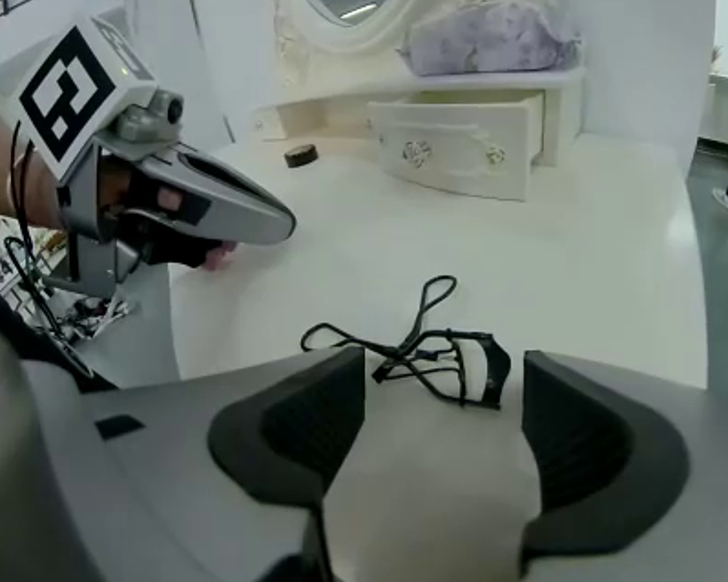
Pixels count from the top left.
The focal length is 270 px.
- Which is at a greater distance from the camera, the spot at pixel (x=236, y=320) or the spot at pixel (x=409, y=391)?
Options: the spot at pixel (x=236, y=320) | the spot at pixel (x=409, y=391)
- the spot at pixel (x=236, y=320)
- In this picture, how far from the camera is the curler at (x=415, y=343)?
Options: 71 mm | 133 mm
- 133 mm
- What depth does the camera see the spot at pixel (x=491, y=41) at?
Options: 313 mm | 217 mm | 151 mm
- 151 mm
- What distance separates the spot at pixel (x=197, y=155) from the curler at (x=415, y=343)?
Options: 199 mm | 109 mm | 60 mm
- 199 mm
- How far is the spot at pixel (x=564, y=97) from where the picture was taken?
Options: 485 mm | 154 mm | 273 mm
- 154 mm
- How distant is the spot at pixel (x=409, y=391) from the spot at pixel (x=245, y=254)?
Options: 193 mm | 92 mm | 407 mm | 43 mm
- 193 mm
